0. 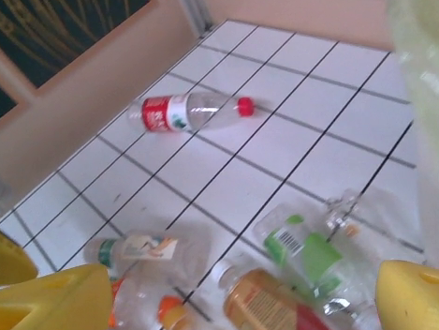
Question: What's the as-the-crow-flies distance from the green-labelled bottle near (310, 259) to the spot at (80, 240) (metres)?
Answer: 0.371 m

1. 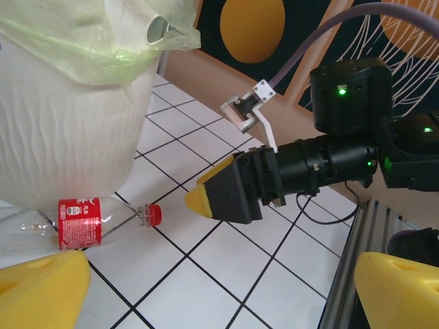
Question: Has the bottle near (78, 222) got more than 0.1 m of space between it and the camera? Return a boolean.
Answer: True

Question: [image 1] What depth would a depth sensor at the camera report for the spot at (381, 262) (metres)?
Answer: 0.080 m

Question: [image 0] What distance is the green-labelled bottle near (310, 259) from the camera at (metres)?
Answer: 0.375 m

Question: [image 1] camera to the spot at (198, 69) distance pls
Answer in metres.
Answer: 0.797 m

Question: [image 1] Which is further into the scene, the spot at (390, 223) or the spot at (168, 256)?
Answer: The spot at (390, 223)

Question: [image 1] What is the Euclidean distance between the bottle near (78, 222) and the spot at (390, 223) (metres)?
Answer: 0.631 m

